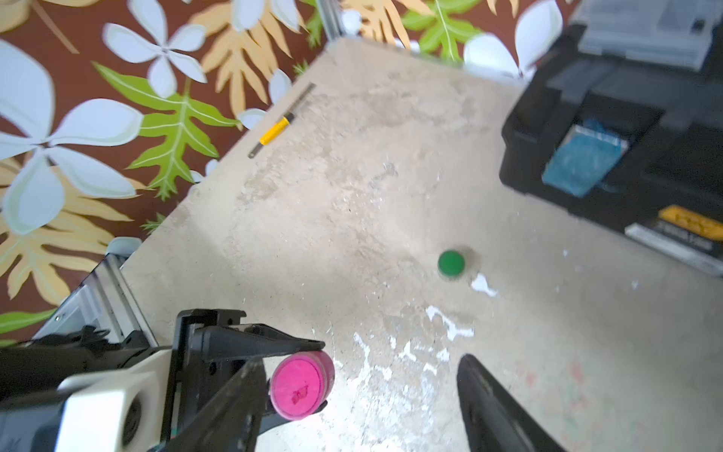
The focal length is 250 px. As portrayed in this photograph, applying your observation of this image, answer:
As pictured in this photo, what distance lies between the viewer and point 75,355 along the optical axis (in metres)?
0.174

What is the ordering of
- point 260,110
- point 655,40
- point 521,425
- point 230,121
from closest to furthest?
point 521,425 → point 655,40 → point 230,121 → point 260,110

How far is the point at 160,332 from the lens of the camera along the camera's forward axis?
0.433m

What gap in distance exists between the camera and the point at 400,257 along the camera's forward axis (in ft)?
1.241

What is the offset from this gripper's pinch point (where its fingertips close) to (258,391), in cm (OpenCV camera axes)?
(-3.7, 0.4, -0.6)

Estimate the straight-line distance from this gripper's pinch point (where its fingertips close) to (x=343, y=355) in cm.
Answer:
27.5

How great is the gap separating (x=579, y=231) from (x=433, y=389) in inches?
10.55

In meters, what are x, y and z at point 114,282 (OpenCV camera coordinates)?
(-0.491, 0.105, 0.504)

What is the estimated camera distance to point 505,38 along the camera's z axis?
45.1 cm

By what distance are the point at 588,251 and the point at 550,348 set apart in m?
0.126

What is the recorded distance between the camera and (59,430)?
99mm

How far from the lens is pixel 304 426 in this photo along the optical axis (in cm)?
32.3

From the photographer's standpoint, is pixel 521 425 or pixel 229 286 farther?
pixel 229 286

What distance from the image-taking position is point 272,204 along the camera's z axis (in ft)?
1.579

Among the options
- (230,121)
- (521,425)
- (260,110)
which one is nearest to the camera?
(521,425)

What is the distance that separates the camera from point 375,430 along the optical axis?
0.302 meters

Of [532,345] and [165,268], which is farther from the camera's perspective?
[165,268]

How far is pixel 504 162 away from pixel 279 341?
1.130 ft

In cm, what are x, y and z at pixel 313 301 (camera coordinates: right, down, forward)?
(-7.1, 10.8, 38.5)

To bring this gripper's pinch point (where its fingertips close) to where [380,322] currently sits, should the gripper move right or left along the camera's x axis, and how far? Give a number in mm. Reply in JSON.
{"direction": "right", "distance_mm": 28}

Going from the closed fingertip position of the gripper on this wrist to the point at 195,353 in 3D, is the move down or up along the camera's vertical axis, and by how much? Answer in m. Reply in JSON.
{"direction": "down", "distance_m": 0.032}

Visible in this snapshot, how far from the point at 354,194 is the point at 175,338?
31.5 centimetres

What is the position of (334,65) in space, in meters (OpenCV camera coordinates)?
(-0.062, -0.356, 0.605)

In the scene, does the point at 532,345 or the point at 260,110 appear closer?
the point at 532,345

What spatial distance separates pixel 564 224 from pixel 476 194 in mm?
115

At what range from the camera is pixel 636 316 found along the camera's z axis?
282 millimetres
